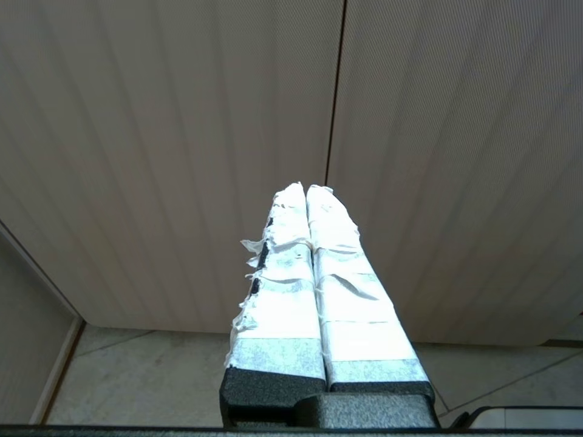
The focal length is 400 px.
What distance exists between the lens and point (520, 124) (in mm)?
371

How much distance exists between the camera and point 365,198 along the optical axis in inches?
17.75

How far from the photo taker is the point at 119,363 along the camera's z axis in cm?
75.1

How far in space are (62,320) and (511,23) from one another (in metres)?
0.824

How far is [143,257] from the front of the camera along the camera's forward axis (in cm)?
55.9

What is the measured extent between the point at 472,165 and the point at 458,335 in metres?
0.423

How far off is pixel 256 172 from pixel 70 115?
0.192 metres

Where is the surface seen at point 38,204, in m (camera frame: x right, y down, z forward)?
(-0.317, -0.018, 0.478)

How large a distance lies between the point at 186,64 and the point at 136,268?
35.4 centimetres

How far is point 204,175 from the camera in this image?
16.95 inches

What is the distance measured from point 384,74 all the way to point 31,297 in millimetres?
658

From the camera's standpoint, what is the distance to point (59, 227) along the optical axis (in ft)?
1.678

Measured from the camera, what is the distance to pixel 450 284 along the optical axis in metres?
0.585

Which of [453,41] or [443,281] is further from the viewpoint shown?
[443,281]

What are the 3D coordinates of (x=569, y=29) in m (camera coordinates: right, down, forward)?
(0.207, -0.141, 0.306)

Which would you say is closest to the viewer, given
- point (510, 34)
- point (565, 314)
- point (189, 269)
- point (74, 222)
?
point (510, 34)

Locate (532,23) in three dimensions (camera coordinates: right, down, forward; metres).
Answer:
(0.178, -0.144, 0.303)

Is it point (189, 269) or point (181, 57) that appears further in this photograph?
point (189, 269)

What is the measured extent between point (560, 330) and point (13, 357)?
2.965 feet

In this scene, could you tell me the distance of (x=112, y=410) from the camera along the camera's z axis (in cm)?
69.4

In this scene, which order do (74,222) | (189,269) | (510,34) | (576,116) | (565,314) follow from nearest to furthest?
(510,34) < (576,116) < (74,222) < (189,269) < (565,314)

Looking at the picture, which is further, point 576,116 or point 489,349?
point 489,349

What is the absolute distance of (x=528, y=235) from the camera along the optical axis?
495 millimetres
